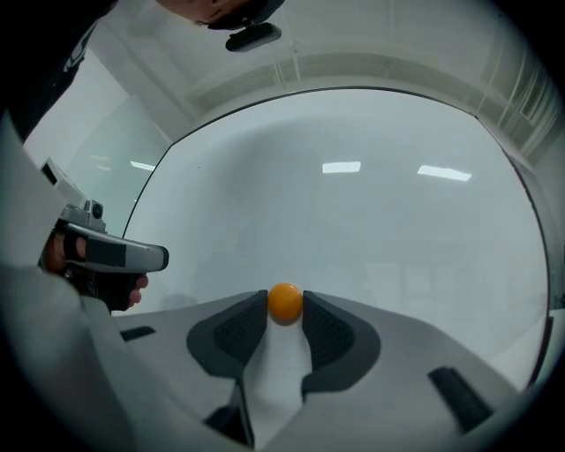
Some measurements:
The direct distance between the whiteboard @ (353,229) and the spot at (207,281) works out to 17.4 centimetres.
The whiteboard @ (353,229) appears at a camera distance of 11.8 centimetres.
The distance from the camera to the spot at (187,222) is 19.8 centimetres.
Measured from the camera, the spot at (164,209) is 24.7 centimetres away.
As far as I can tell, the spot at (220,250) is 15.5 centimetres from the camera.
